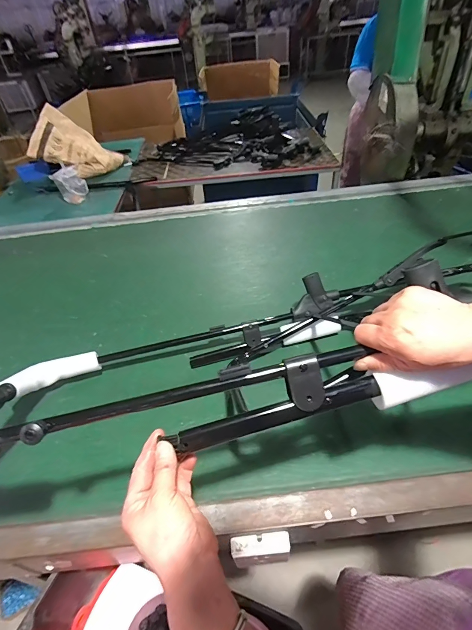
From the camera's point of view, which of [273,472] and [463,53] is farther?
[463,53]

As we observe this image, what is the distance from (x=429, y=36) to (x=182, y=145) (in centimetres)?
105.3

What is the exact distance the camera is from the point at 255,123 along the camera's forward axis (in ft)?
5.584

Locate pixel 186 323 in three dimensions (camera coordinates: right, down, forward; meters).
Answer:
(-0.122, 0.020, 0.820)

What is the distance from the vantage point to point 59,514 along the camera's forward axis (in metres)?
0.511

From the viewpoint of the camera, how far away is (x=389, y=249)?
98.0cm

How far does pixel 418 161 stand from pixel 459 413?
1073 millimetres

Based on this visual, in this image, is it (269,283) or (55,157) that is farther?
(55,157)

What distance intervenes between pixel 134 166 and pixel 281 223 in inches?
32.73

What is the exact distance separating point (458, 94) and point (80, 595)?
1874 mm

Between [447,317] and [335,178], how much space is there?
4.446 feet

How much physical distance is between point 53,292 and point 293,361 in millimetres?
802

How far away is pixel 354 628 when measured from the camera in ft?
1.477

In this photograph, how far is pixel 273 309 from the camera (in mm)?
806

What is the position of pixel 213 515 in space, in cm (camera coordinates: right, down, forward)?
(-3.3, 29.7, 49.5)

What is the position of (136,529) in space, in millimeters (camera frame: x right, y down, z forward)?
(-89, 192, 300)

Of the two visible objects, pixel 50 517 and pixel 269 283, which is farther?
pixel 269 283

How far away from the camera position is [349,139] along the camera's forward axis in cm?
197.8

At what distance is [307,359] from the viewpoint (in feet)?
1.171

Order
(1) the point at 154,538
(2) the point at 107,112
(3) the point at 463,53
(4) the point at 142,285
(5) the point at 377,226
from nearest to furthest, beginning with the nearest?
1. (1) the point at 154,538
2. (4) the point at 142,285
3. (5) the point at 377,226
4. (3) the point at 463,53
5. (2) the point at 107,112

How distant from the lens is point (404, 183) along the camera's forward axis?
1256mm

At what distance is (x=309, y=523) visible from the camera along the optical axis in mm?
483

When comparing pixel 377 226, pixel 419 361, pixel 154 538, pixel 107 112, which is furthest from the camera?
pixel 107 112
